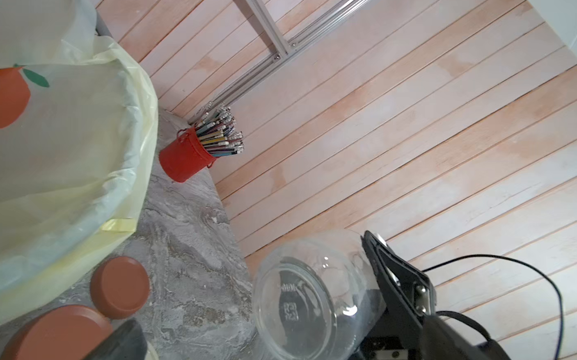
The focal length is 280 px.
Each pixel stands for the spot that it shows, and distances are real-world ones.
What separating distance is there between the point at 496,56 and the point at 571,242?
43.0 centimetres

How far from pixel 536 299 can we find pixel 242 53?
906mm

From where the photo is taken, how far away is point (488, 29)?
0.68 meters

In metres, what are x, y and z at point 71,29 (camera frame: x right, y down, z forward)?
(-0.144, -0.094, 0.178)

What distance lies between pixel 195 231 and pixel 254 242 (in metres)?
0.23

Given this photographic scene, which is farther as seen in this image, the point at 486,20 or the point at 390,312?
the point at 486,20

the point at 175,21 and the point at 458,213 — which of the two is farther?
the point at 458,213

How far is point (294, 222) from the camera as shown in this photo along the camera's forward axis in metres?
0.79

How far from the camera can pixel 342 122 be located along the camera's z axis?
0.77m

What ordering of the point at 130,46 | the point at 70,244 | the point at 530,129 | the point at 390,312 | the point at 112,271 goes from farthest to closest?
the point at 530,129, the point at 130,46, the point at 112,271, the point at 390,312, the point at 70,244

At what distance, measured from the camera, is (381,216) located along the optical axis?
2.397 ft

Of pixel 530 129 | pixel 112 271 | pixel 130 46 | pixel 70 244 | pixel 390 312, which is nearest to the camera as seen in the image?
pixel 70 244

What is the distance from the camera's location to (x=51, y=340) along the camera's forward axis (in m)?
0.22

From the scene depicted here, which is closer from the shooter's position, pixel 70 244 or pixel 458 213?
pixel 70 244

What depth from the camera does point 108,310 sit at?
369mm

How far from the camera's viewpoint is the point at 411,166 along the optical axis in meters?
0.72

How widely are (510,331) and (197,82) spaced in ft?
3.17

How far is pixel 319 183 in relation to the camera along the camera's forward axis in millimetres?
780

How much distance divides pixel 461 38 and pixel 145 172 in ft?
2.66

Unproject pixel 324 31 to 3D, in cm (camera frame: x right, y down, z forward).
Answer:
(10.2, -40.0, 78.5)

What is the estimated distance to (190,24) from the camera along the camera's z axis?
60.8cm

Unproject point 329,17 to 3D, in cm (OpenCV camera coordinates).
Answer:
(11.4, -42.6, 76.1)

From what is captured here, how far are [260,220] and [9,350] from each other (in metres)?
0.63
